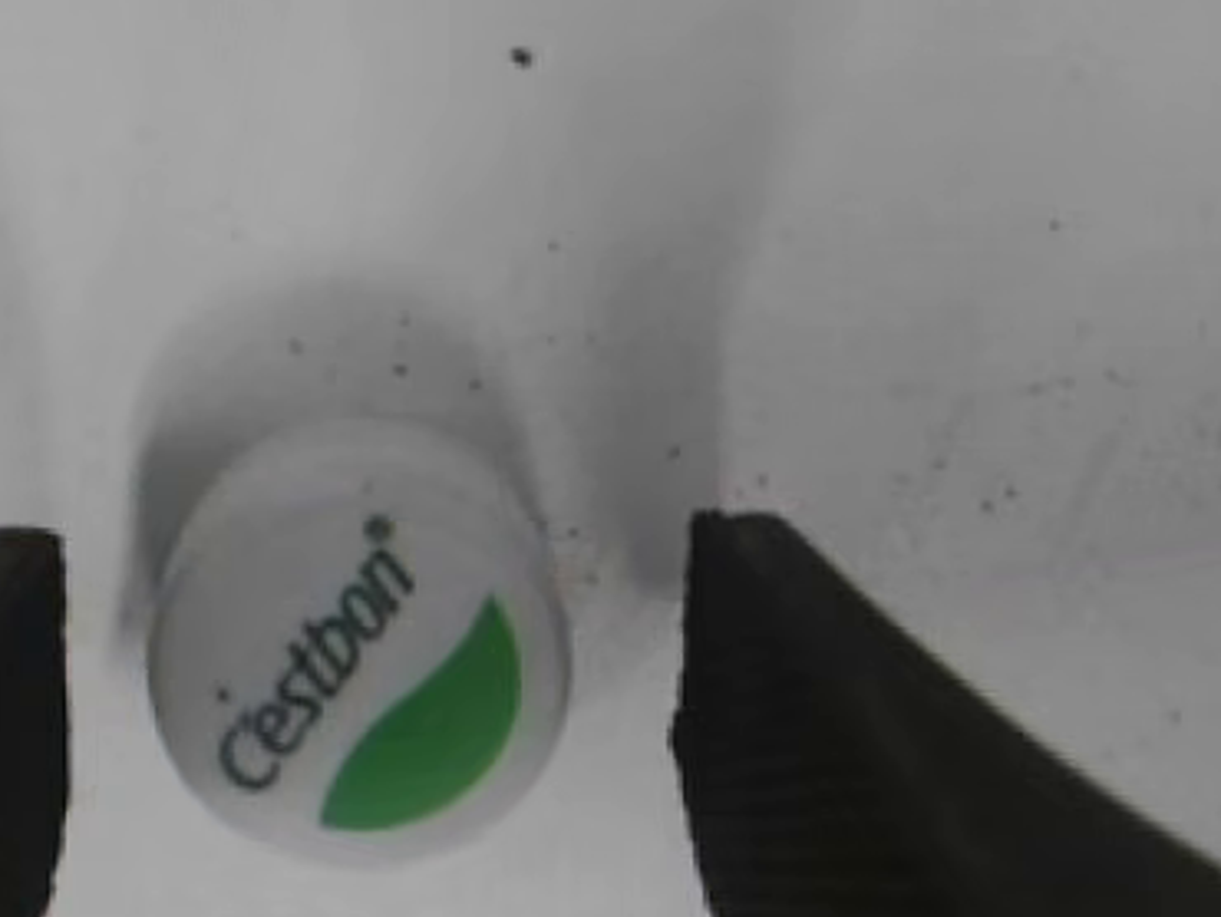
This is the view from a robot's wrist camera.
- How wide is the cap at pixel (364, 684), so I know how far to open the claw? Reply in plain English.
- It's about 2.9 cm across.
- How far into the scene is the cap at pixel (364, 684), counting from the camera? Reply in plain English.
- It's 11.2 cm away.
